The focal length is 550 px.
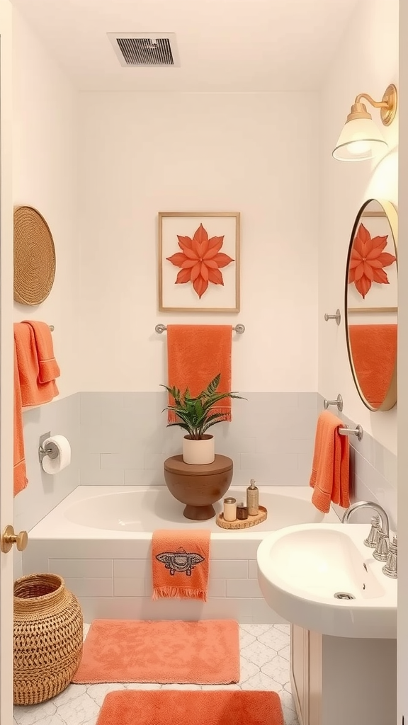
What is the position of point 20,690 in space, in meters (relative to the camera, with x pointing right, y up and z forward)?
(-0.67, -1.19, 2.00)

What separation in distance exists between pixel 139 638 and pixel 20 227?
188 cm

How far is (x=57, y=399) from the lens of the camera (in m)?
2.91

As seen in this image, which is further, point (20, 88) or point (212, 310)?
point (212, 310)

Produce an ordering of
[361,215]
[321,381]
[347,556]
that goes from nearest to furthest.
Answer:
[347,556], [361,215], [321,381]

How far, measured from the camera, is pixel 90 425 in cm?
332

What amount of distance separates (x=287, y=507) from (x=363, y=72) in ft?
7.32

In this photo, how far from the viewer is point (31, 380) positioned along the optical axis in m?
2.31

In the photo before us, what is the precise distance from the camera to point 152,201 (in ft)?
10.7

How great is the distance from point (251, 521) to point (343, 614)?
5.46 feet

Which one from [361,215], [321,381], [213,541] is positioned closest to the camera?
[361,215]

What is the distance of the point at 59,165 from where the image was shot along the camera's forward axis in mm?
2922

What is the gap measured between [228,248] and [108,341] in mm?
910

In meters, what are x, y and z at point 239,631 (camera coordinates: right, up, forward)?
(0.17, -1.25, 2.54)

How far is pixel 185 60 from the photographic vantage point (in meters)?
2.82

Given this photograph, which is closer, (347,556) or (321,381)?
(347,556)

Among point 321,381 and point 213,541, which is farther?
point 321,381

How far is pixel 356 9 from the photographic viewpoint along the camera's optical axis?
2.35 m

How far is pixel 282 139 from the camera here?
322cm

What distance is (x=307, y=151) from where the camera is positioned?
3225 millimetres

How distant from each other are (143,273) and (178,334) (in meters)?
0.43

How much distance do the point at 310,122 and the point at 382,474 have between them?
2180mm

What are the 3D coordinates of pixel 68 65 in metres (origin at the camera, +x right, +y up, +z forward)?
(-0.72, 1.57, 2.91)
